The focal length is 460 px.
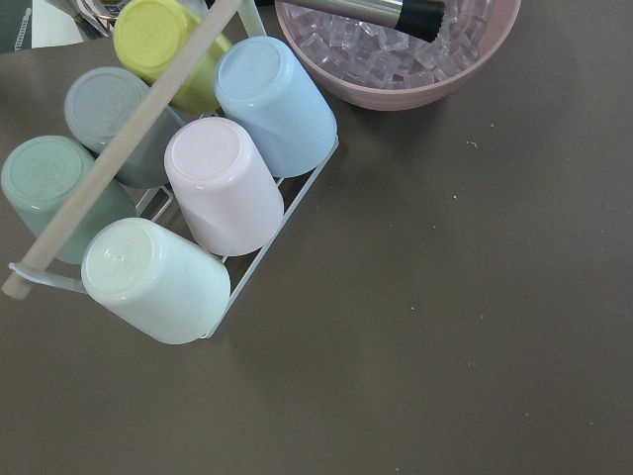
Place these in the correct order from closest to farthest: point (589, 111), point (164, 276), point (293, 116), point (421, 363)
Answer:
point (164, 276) → point (293, 116) → point (421, 363) → point (589, 111)

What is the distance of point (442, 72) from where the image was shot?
39.9 cm

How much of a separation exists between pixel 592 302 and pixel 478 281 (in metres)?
0.10

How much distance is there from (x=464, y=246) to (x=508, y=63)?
7.45 inches

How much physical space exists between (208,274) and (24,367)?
0.823 ft

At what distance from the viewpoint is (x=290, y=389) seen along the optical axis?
40.5 centimetres

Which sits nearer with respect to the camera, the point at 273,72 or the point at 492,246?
the point at 273,72

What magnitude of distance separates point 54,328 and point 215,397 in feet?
0.56

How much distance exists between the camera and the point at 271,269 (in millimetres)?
429

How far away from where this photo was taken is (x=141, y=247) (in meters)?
0.28

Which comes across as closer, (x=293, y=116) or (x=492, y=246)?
(x=293, y=116)

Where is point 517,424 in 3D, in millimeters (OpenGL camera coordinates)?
(167, -153, -381)

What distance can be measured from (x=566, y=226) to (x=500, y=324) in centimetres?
10.7

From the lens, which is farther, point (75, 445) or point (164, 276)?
point (75, 445)

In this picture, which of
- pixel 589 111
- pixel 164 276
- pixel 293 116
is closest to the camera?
pixel 164 276

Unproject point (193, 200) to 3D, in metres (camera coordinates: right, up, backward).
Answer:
(-0.078, 0.025, -0.289)

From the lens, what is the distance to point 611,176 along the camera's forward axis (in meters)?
0.42

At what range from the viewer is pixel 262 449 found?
397mm

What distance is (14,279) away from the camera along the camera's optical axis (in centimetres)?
26.0

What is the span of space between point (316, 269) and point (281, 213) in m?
0.09

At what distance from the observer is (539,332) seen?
15.53 inches

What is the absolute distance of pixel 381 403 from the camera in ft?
1.30

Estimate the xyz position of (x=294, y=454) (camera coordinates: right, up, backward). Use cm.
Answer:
(-1.9, -18.3, -39.3)
